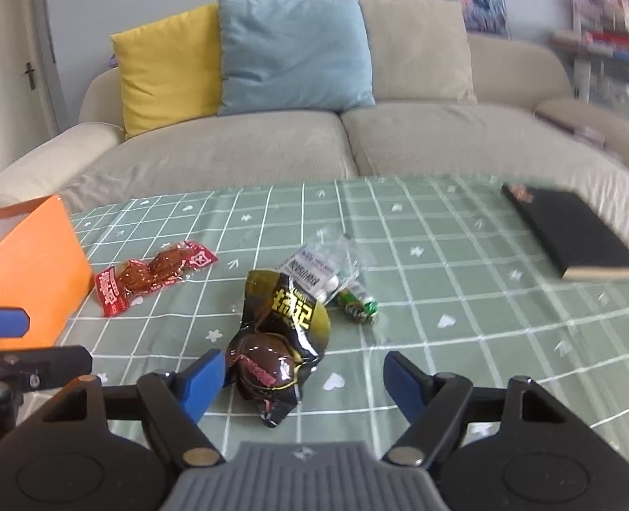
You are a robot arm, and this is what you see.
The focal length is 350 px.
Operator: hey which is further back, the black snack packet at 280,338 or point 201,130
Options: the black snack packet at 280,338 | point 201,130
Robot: point 201,130
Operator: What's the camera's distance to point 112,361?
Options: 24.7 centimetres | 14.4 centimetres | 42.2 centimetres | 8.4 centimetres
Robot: 24.7 centimetres
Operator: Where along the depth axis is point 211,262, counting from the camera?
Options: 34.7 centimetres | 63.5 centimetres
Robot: 34.7 centimetres
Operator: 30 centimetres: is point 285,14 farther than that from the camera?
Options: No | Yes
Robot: Yes
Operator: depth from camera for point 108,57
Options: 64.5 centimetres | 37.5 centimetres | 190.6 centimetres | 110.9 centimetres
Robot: 110.9 centimetres
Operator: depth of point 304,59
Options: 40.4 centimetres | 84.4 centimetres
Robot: 84.4 centimetres
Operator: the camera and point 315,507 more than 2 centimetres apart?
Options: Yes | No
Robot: Yes
